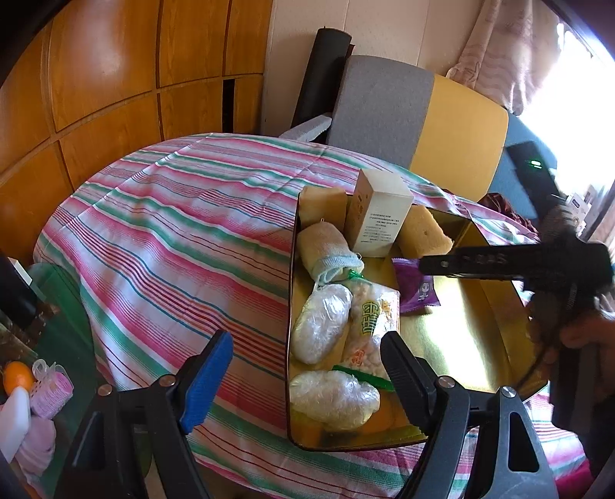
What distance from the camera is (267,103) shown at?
1.14 metres

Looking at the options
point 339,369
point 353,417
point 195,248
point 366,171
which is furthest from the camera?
point 195,248

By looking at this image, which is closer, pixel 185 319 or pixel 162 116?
pixel 185 319

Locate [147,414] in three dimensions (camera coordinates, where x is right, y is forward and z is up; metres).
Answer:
(-0.050, 0.051, -0.046)

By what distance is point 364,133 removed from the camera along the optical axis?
86.5 centimetres

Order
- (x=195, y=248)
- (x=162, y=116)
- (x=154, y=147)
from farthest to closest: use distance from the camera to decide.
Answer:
(x=162, y=116) → (x=154, y=147) → (x=195, y=248)

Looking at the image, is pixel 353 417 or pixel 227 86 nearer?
pixel 353 417

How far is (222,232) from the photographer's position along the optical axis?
29.4cm

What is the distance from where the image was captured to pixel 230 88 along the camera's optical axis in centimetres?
81.1

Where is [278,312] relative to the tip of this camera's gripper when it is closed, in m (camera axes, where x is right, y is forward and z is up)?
(-0.026, 0.097, -0.009)

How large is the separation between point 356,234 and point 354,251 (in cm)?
2.5

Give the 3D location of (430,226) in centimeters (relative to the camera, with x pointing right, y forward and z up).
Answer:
(16.0, 26.9, 5.4)

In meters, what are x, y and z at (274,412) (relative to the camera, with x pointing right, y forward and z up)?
(-0.025, 0.161, -0.114)

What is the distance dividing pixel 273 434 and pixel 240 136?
2.054 feet

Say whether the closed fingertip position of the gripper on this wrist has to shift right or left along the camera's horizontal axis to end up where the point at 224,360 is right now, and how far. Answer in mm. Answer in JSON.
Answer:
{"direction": "left", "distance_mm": 37}

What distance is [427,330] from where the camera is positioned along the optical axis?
0.746ft

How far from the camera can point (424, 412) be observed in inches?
2.41

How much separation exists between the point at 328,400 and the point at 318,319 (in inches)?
2.54

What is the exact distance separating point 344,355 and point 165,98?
0.92 m

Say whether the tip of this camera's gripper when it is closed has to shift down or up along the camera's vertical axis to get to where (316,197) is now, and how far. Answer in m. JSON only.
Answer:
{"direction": "up", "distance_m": 0.115}

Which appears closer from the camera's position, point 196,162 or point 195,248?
point 195,248

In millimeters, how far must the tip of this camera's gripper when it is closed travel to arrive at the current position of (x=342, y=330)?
70

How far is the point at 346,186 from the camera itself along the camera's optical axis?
16.16 inches

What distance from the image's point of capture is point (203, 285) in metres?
0.23

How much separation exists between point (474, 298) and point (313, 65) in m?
1.14

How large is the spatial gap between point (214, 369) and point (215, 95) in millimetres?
1117

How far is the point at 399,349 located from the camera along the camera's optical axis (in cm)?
9.2
